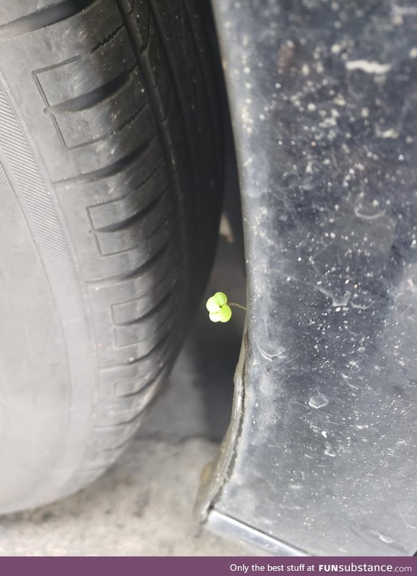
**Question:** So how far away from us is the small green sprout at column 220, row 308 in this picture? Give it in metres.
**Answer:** The depth is 0.357 m.

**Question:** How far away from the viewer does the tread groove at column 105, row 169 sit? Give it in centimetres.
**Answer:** Estimated at 35.2 cm.

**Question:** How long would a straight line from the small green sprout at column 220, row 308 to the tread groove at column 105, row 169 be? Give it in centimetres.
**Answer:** Somewhere around 7.6 cm.

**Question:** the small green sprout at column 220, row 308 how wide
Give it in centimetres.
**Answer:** Maybe 1.2 cm.

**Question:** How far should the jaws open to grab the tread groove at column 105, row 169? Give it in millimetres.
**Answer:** Looks like 5 mm.

